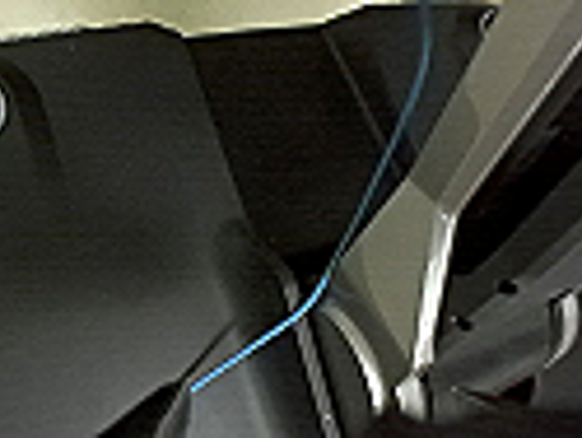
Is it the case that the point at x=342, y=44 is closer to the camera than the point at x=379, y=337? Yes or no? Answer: No.
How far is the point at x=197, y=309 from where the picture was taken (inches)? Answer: About 11.8 in.
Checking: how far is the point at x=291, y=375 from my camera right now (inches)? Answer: 11.7 in, roughly.
